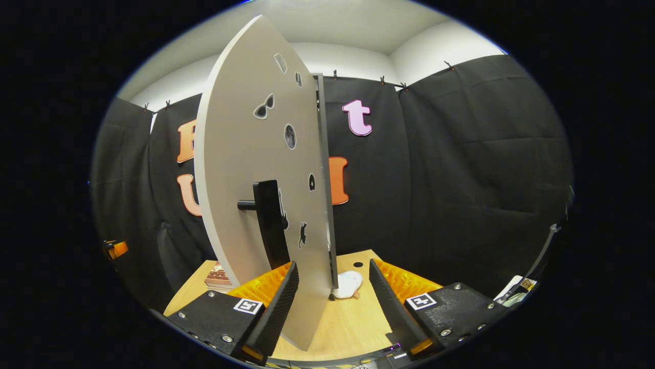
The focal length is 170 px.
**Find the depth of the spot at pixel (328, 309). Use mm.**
196

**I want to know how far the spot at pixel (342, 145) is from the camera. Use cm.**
36.3

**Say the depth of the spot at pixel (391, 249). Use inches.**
16.5

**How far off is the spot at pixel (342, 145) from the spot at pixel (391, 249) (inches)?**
13.8

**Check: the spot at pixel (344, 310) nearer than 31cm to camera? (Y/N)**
Y

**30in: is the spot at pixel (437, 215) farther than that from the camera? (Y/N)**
N

